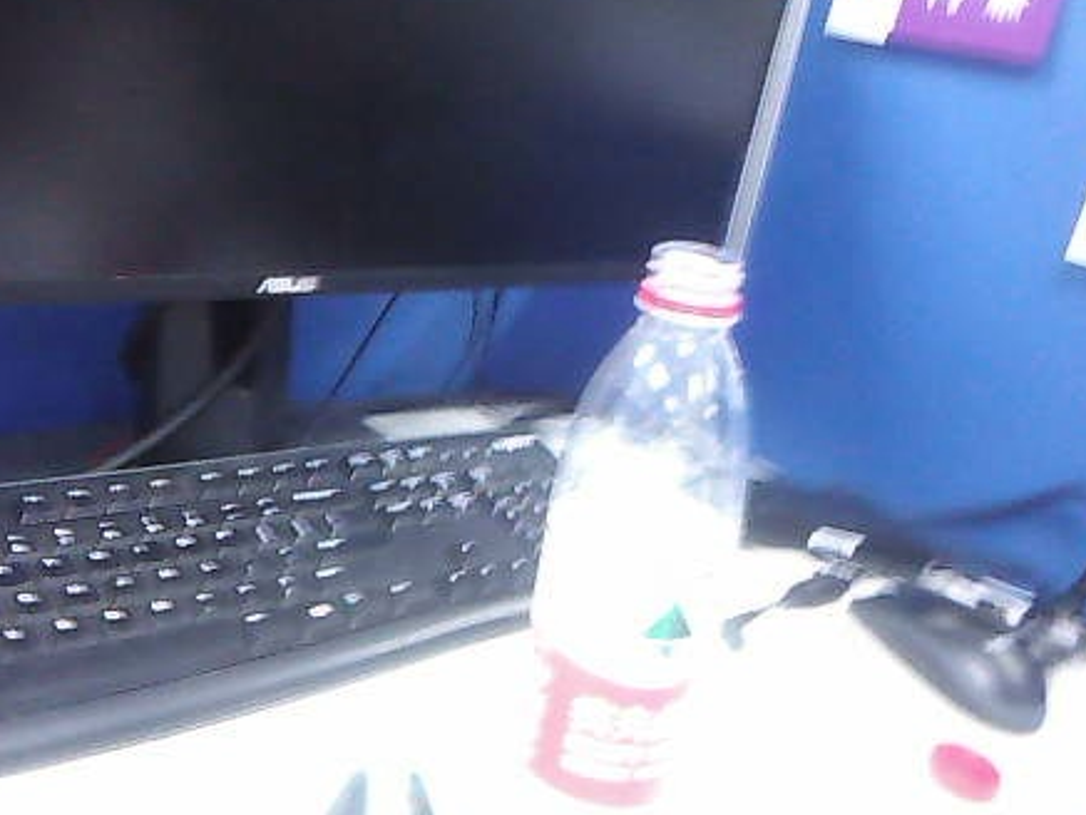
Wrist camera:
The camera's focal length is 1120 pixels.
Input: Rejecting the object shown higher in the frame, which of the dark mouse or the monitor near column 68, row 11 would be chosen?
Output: The dark mouse.
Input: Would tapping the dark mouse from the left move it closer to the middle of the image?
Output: No.
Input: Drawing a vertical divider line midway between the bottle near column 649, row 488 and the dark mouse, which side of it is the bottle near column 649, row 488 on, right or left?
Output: Left.
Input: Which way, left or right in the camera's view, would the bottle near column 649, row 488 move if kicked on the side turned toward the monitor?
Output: Right.
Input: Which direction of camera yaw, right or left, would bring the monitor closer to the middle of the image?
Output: Left.
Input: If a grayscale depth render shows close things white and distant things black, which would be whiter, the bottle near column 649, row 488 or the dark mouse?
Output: The bottle.
